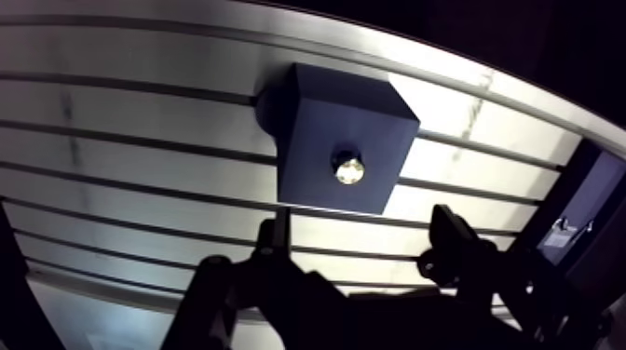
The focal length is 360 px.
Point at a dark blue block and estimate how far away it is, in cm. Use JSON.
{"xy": [331, 112], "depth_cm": 19.9}
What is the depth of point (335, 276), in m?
0.391
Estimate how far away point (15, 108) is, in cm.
24.7
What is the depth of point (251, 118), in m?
0.275
